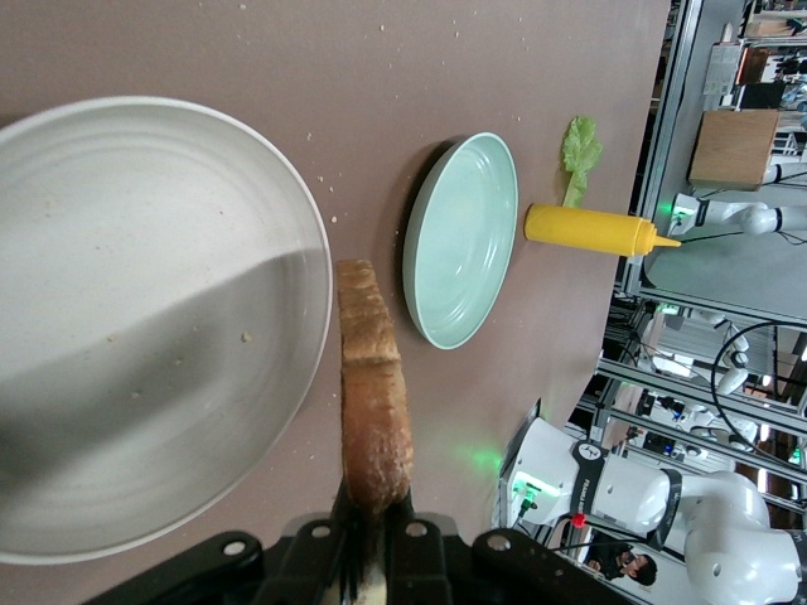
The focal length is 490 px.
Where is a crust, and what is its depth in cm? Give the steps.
Location: (375, 401)
Edge pixels: (342, 389), (405, 387)
Size in pixels = √((405 - 342)² + (389 - 387)²) = 63 px
Physical size ≈ 1.7 cm
Distance = focal length × physical size / size in pixels = 490 × 1.7 / 63 = 13.2 cm
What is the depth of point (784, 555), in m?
0.68
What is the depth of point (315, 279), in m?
0.29
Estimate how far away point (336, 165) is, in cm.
31.0
